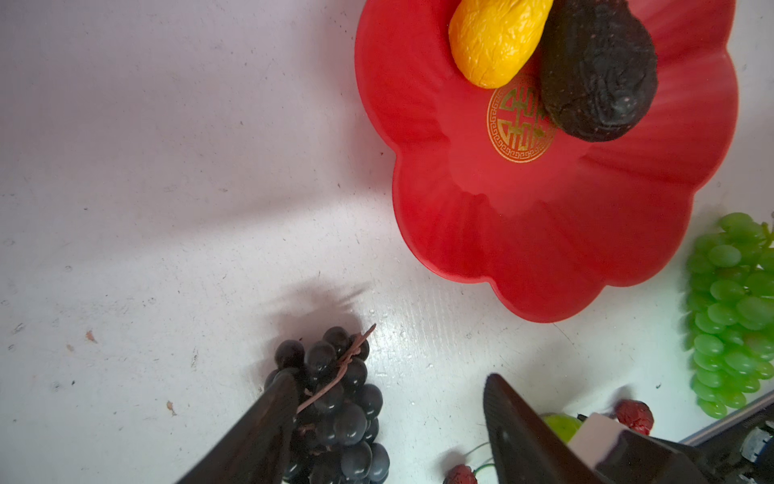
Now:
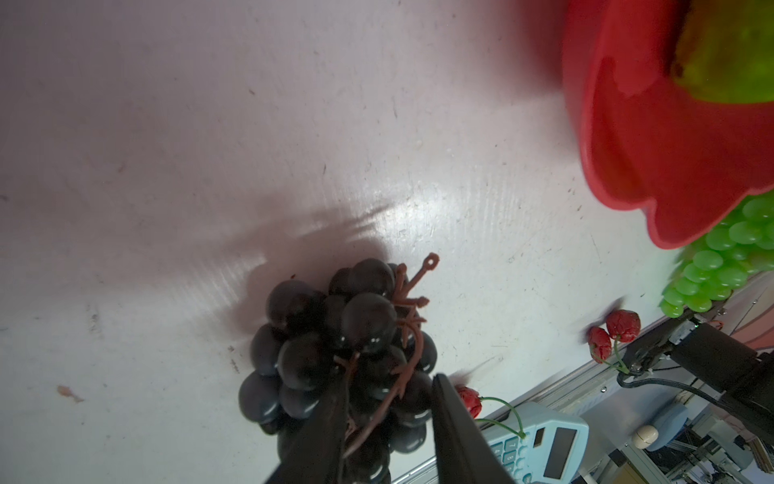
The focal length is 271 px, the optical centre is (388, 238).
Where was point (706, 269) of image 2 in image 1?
[712, 355]
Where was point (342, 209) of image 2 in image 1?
[330, 296]
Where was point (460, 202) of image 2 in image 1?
[411, 290]
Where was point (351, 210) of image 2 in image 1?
[336, 296]
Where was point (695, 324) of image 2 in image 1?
[769, 435]
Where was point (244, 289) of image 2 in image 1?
[271, 345]
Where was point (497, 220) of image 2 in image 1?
[445, 303]
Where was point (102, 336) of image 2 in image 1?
[195, 369]
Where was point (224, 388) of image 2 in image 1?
hidden
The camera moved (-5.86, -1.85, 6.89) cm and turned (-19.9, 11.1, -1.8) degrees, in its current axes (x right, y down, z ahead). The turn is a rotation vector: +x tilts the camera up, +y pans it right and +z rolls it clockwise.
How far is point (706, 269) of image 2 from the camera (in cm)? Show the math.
Same point in image 1: (712, 355)
Lens distortion: small
Corrected for the turn = (712, 355) rotated by (19.9, -11.1, 1.8) degrees = (589, 251)
Shift in x = 589 - 706 = -117 px
Pixels from centre = 589 - 388 = 201 px
Depth = (focal length * move right - pixels from centre * move ahead) / shift = (271 * (-5.86) - 201 * 6.89) / (-117) = (-1588.06 - 1384.89) / (-117) = -2972.95 / (-117) = 25.4 cm
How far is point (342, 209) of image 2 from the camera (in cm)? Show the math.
Same point in image 1: (330, 296)
Lens distortion: small
Corrected for the turn = (330, 296) rotated by (19.9, -11.1, 1.8) degrees = (272, 198)
Shift in x = 272 - 342 = -70 px
Pixels from centre = 272 - 388 = -116 px
Depth = (focal length * move right - pixels from centre * move ahead) / shift = (271 * (-5.86) - (-116) * 6.89) / (-70) = (-1588.06 - (-799.24)) / (-70) = -788.82 / (-70) = 11.3 cm
